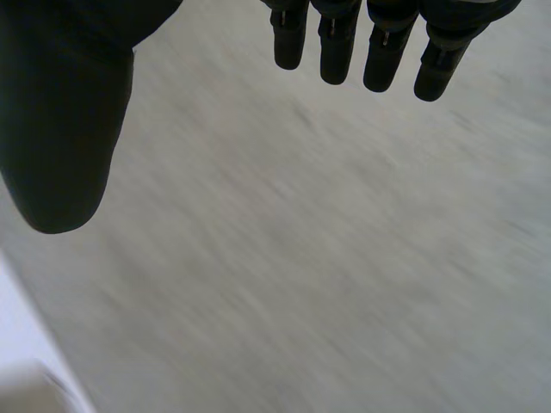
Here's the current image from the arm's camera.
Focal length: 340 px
The range from the camera to pixel x=355, y=320 is 60.4 centimeters.
The camera sees pixel x=294, y=272 at a depth of 60.1 centimeters.
Pixel x=431, y=114 is at a depth of 66.3 centimeters.
The Euclidean distance from pixel x=401, y=178 to pixel x=431, y=114 measures 14.6 centimeters.
The camera's distance to pixel x=227, y=293 comes out to 58.6 centimeters.
Taking depth into account, pixel x=464, y=252 and pixel x=30, y=331 are 75.6 centimeters apart.
The range from the camera to pixel x=464, y=252 is 64.1 centimeters.
Measured from the camera, pixel x=30, y=331 is 51.8 centimeters away.
